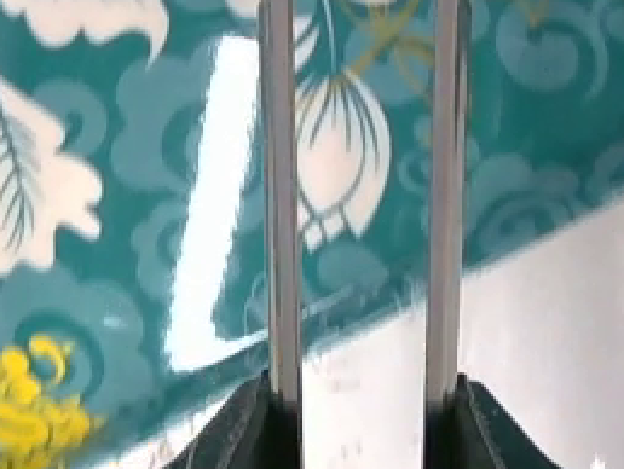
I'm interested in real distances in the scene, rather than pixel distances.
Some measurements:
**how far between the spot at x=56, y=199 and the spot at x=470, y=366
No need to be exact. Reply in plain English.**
Around 116 millimetres, point to point.

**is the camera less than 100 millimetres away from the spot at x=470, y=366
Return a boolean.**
False

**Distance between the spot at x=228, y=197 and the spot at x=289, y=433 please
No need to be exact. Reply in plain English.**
Straight line: 111 millimetres.

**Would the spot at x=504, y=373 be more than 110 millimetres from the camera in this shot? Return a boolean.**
True

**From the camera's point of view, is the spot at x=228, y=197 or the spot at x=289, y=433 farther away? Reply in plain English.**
That would be the spot at x=228, y=197.

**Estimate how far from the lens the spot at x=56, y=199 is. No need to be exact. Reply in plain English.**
Estimated at 252 millimetres.

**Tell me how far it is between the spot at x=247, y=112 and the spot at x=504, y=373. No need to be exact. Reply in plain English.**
Close to 92 millimetres.

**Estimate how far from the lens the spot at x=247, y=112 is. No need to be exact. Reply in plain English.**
Around 235 millimetres.

